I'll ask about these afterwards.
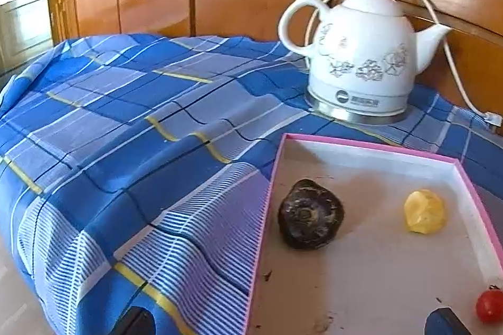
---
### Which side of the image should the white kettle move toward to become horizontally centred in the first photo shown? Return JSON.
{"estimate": "left"}

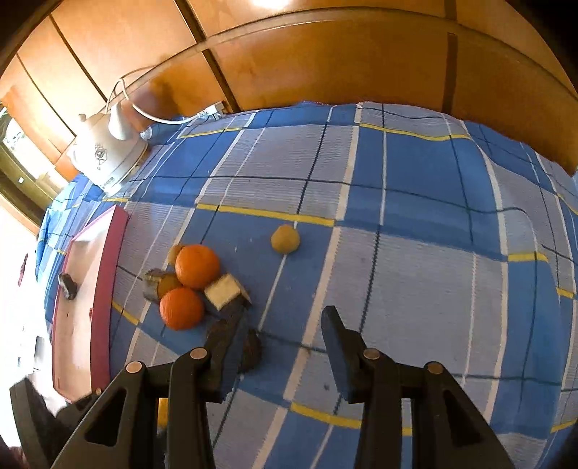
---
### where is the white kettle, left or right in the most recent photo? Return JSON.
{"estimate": "left"}

